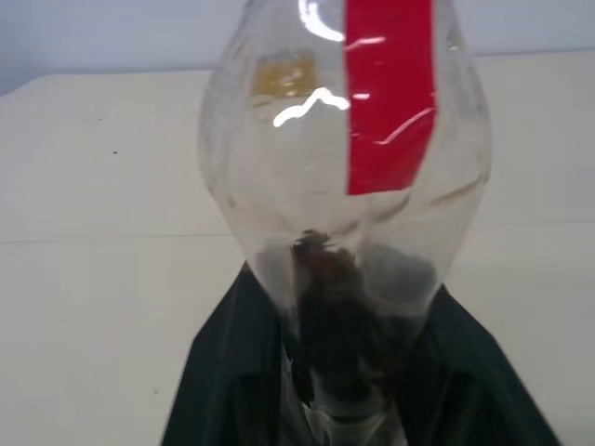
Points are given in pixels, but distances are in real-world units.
Measured point to point, the spot at pixel (275, 301) and the spot at pixel (295, 376) are 1.5 cm apart.
A straight line from the spot at pixel (345, 388) to the spot at pixel (229, 347) would be 2.3 cm long.
From where the picture was taken, the spot at pixel (345, 388) is about 6.6 cm away.
